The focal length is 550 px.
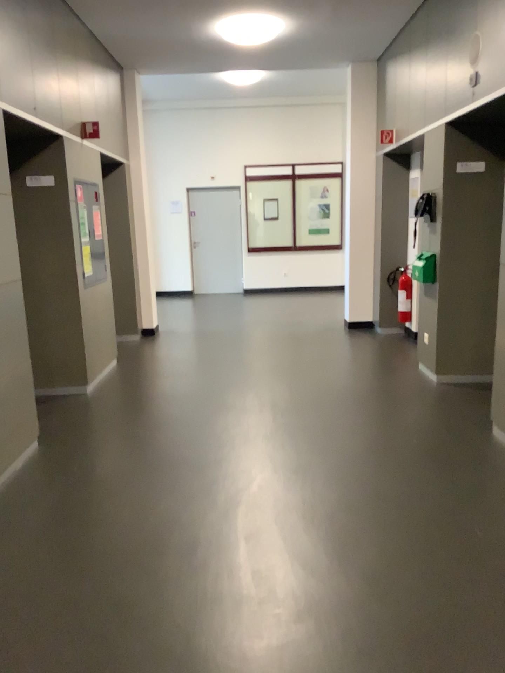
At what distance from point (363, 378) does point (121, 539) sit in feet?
9.53

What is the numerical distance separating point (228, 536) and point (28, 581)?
849mm

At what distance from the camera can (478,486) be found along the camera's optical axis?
2.93m

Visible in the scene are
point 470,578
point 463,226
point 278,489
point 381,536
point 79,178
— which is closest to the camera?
point 470,578

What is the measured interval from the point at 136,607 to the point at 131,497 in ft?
2.85

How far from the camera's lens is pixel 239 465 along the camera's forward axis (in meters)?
3.23

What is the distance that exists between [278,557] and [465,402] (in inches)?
96.7

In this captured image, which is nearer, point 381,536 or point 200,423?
point 381,536

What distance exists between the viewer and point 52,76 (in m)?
4.09

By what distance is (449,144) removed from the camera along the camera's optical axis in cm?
439

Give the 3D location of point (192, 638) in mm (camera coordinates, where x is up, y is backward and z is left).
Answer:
(-1051, -1908, 212)

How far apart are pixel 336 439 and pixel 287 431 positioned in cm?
35

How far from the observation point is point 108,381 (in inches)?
197

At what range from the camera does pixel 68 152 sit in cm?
447

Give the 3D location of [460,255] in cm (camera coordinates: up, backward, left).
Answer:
(65, -450, -168)

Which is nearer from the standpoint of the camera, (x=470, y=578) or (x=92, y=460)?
(x=470, y=578)

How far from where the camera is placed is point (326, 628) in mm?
1943

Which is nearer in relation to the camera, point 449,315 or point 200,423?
point 200,423

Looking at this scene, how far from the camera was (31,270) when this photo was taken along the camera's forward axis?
441 cm

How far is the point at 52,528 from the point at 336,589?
4.46 ft

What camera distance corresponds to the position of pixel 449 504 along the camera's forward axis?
2.74 m

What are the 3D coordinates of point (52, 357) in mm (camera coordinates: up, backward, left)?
(-192, -4602, 1672)

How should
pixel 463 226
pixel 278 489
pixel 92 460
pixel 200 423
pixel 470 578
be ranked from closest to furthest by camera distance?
pixel 470 578 → pixel 278 489 → pixel 92 460 → pixel 200 423 → pixel 463 226
